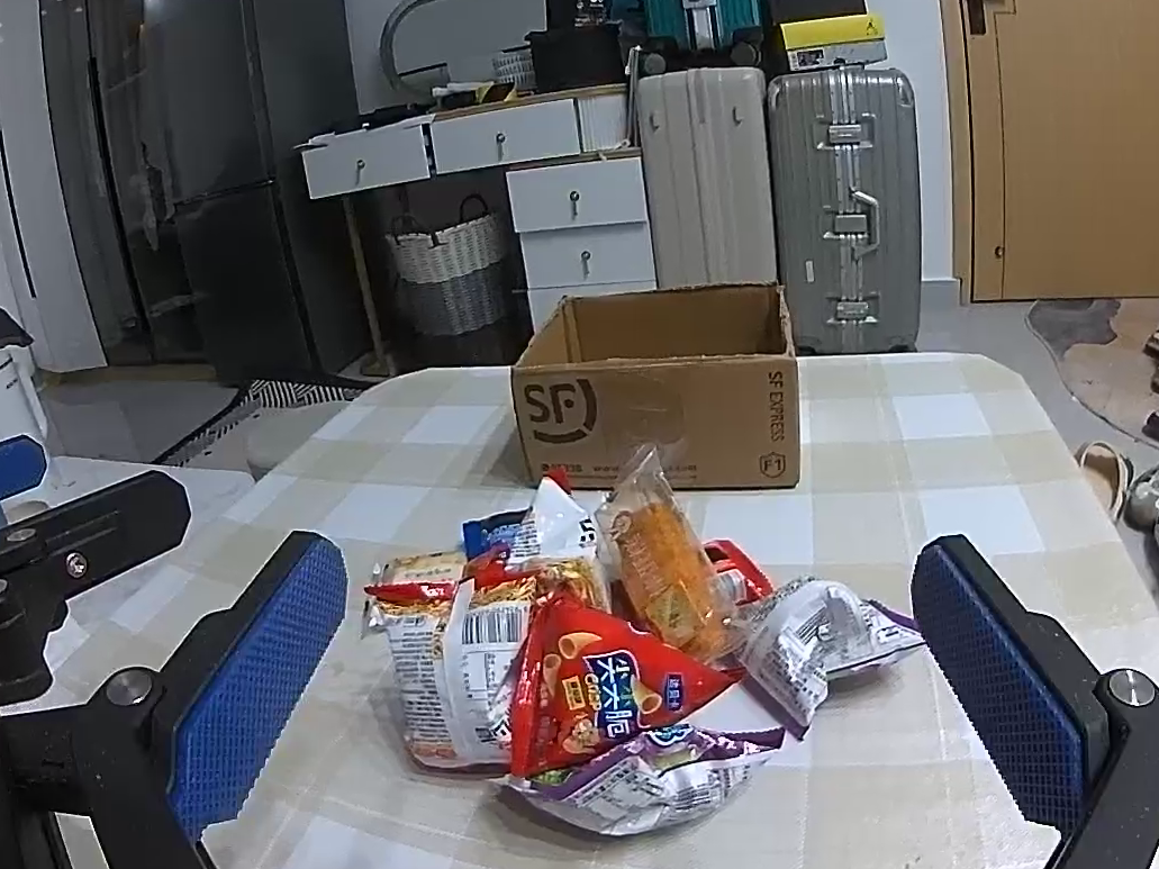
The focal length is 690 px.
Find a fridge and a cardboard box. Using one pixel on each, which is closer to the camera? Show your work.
Fridge: at (244, 29), depth ≈ 187.4 cm
Cardboard box: at (694, 374), depth ≈ 50.1 cm
Comparison: 50.1 < 187.4
Closer: cardboard box
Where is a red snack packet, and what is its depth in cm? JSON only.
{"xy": [599, 679], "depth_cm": 28.2}
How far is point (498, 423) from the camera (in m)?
0.710
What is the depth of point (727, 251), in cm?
184.6
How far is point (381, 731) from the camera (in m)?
0.329
